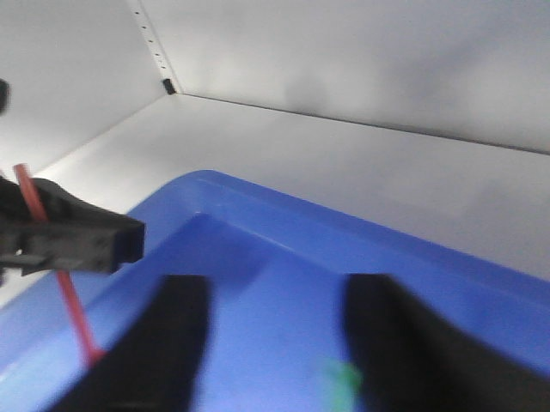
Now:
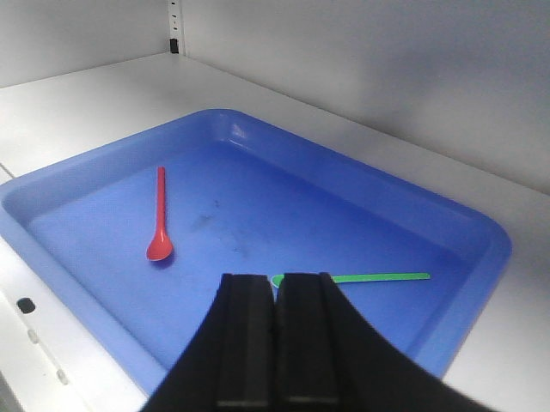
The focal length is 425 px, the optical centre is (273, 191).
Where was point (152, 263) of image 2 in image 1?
out of view
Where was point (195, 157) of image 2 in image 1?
[169, 254]
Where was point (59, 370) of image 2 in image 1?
out of view
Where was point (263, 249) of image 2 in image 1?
out of view
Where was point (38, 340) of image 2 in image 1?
out of view
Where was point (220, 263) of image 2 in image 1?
out of view
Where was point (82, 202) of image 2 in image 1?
[22, 371]
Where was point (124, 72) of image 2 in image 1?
[116, 139]
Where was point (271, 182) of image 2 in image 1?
[262, 277]
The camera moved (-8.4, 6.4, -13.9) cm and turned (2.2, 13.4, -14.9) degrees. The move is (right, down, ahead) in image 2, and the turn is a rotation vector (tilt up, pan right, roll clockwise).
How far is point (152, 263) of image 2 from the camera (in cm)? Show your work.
Match in image 1: out of view, so can't triangulate
Depth by eye ≈ 30.8 cm
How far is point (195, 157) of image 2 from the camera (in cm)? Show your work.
Match in image 1: (169, 254)
Lens distortion: small
Corrected for the turn = (169, 254) rotated by (-2.2, -13.4, 14.9) degrees = (38, 232)
Shift in x = 38 - 195 = -157 px
Pixels from centre = 38 - 273 = -235 px
Depth = (focal length * move right - pixels from centre * move ahead) / shift = (425 * (-8.4) - (-235) * (-13.9)) / (-157) = (-3570 - 3266.5) / (-157) = -6836.5 / (-157) = 43.5 cm
